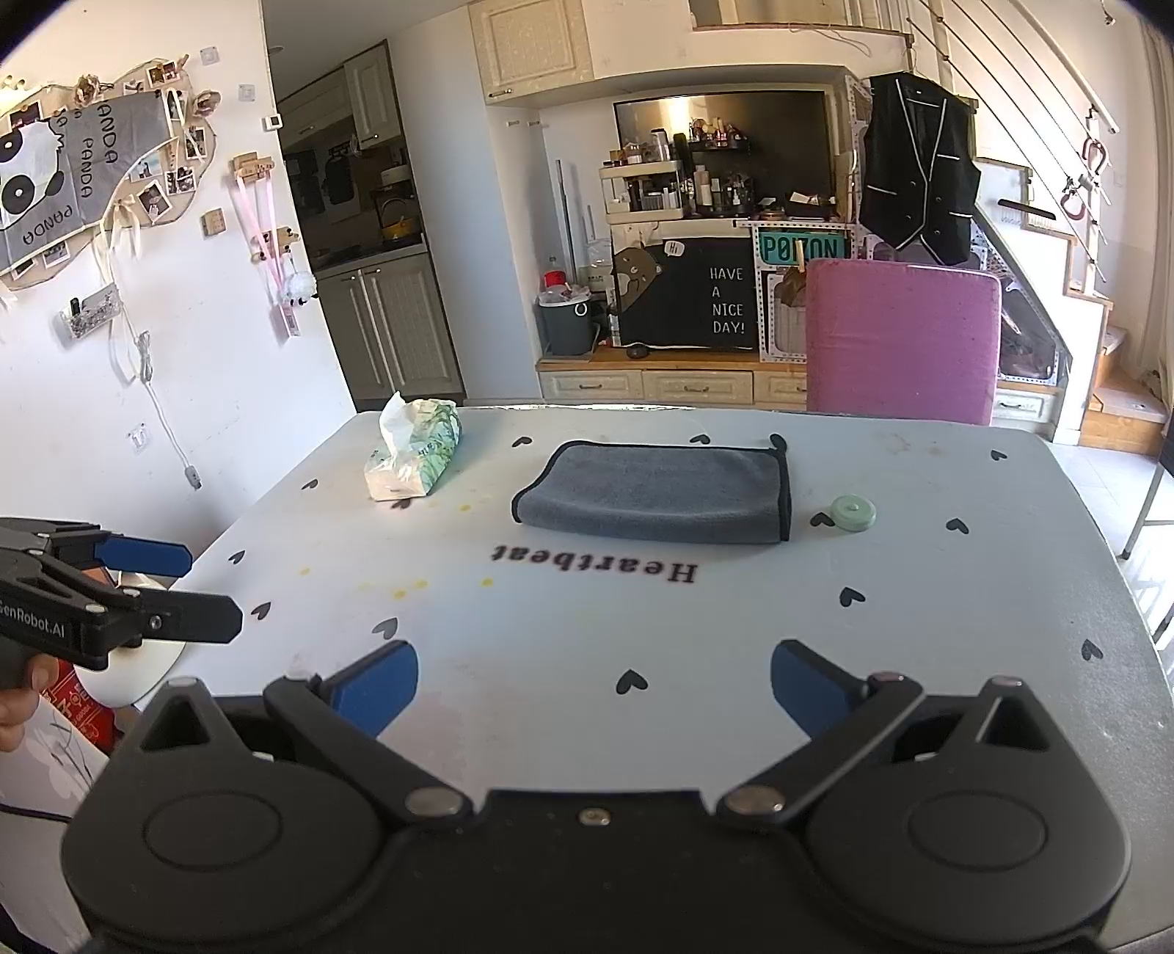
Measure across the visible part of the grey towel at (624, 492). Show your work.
Real span ≈ 30.2 cm
Opposite edges: (517, 494), (788, 491)
Span in the image = √((788 - 517)² + (494 - 491)²) = 271 px
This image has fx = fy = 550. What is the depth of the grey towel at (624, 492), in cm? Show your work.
Depth = focal length × real span / span in the image = 550 × 30.2 / 271 = 61.3 cm
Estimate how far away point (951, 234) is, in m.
1.502
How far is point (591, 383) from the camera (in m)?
2.470
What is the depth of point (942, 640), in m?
0.394
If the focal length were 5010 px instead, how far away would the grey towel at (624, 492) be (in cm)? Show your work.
Depth = focal length × real span / span in the image = 5010 × 30.2 / 271 = 558.3 cm
